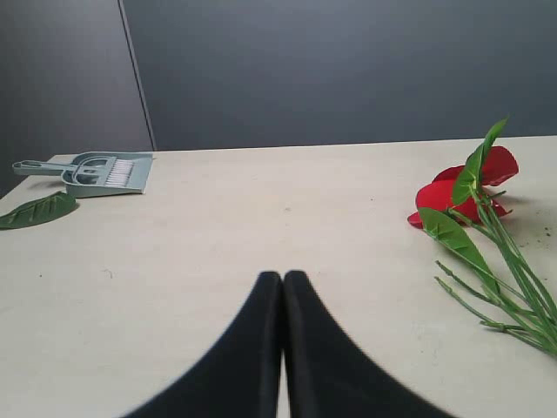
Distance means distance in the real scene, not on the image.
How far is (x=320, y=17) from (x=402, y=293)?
0.634m

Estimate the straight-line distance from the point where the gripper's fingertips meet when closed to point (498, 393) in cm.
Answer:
25.4

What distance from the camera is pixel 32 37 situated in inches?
31.54

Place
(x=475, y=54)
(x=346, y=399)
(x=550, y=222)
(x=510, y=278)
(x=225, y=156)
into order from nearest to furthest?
(x=346, y=399)
(x=510, y=278)
(x=550, y=222)
(x=225, y=156)
(x=475, y=54)

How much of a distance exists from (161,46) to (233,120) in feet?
0.704

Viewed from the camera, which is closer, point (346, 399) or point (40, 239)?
point (346, 399)

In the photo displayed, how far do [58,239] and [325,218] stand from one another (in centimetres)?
30.7

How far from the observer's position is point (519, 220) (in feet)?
1.558

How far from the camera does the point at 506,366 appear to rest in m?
0.314

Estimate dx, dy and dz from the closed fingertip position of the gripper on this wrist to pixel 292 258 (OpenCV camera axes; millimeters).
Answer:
(15, 38, 317)

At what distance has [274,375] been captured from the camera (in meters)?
0.072

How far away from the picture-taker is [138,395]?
1.012 ft

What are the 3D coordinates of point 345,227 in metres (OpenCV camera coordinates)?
(0.076, 0.043, 0.481)

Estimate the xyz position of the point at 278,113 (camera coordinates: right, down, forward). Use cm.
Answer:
(0.4, -17.1, 96.4)

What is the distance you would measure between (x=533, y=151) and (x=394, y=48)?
36.0 cm

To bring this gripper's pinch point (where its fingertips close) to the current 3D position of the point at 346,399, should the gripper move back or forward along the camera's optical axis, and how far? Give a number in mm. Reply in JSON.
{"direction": "back", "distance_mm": 58}

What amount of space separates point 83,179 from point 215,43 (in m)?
0.428

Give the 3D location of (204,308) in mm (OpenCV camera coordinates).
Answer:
(-64, 106, 380)

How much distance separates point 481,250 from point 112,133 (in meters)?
0.802

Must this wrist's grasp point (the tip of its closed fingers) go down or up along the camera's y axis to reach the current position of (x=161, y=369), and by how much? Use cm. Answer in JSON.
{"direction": "down", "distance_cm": 10.5}

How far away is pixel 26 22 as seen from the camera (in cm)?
78.8

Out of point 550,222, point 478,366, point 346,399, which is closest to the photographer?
point 346,399

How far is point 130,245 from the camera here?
1.555ft

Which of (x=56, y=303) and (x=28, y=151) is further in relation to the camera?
(x=28, y=151)

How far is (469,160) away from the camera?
431mm

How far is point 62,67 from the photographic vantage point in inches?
33.47

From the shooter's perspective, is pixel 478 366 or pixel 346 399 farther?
pixel 478 366
